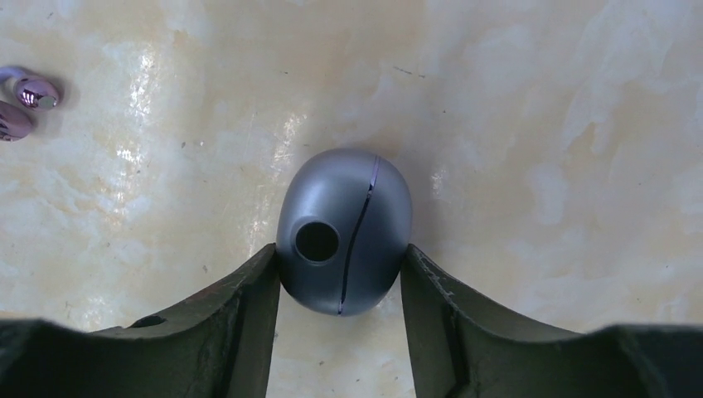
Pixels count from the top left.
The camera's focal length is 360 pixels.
If the fingers spread to 73 millimetres, is the grey rounded charging case at [342, 236] narrow enough for them?
(A) Yes (B) No
(A) Yes

pick one, left or right: which side of the grey rounded charging case at [342, 236] is the purple earbud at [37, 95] on in the picture?
(A) right (B) left
(B) left

Relative to where the grey rounded charging case at [342, 236] is in the frame, is the purple earbud up or down?
(A) down (B) up
(B) up

